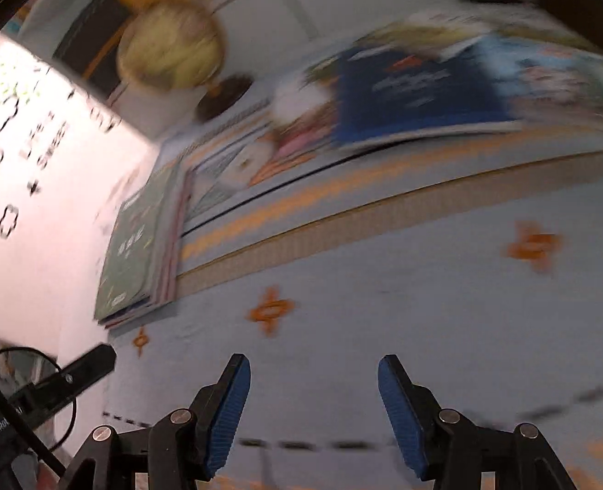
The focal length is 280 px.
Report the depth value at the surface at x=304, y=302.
20.5 cm
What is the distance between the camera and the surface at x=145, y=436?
6.2 cm
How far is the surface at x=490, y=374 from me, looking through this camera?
12.2 cm
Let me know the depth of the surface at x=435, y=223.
18.2 cm
